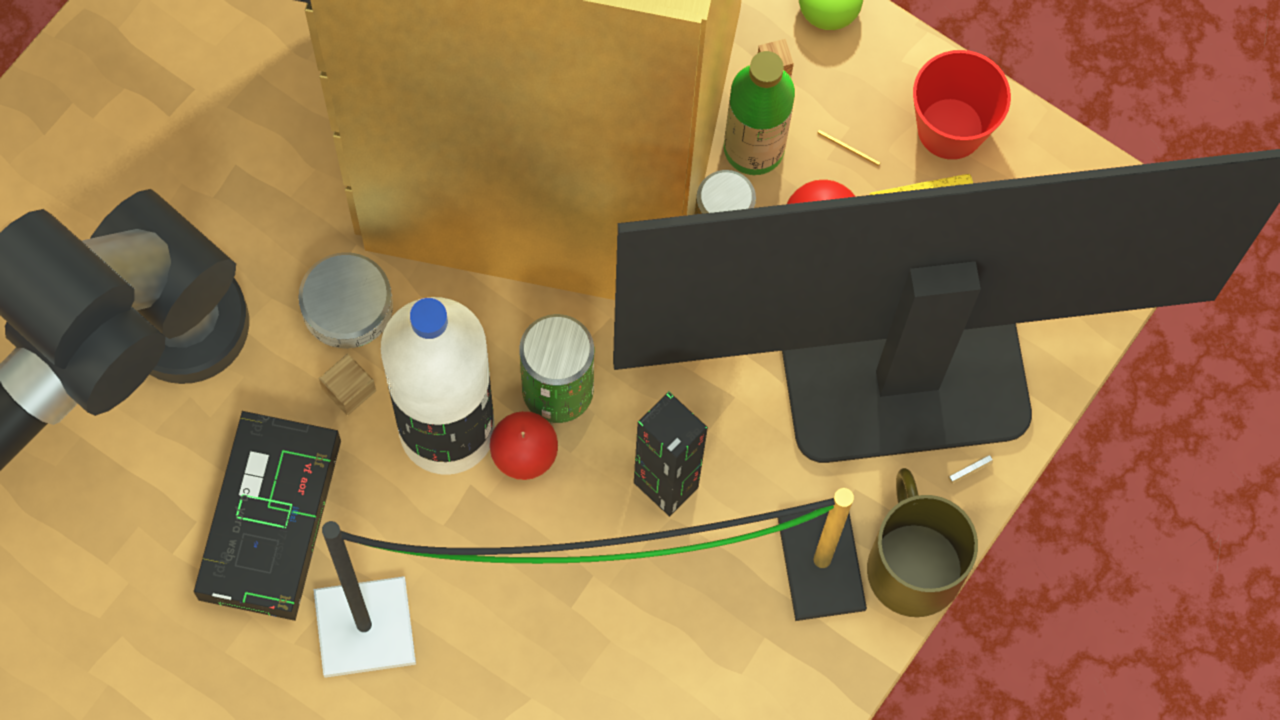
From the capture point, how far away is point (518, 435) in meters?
2.369

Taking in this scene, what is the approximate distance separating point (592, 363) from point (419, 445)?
0.170m

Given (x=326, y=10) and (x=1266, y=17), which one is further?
(x=1266, y=17)

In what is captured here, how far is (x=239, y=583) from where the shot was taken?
234.3 centimetres

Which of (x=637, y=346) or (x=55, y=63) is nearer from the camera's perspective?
(x=637, y=346)

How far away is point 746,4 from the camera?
2572mm

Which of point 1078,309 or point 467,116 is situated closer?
point 467,116

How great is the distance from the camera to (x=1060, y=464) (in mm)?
3393

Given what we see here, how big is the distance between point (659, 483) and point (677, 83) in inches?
18.52

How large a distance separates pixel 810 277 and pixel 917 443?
11.94 inches

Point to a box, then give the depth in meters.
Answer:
(268, 515), 2.363 meters

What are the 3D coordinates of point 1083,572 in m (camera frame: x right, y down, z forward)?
(0.561, 0.269, 3.348)

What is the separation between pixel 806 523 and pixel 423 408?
1.265 ft

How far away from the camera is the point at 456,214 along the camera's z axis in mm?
2346

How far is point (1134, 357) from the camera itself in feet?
11.289

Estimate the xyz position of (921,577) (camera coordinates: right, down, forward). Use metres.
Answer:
(0.254, 0.196, 2.390)

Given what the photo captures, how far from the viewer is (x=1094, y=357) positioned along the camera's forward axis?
8.085 ft

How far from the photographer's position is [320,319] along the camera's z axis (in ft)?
7.951
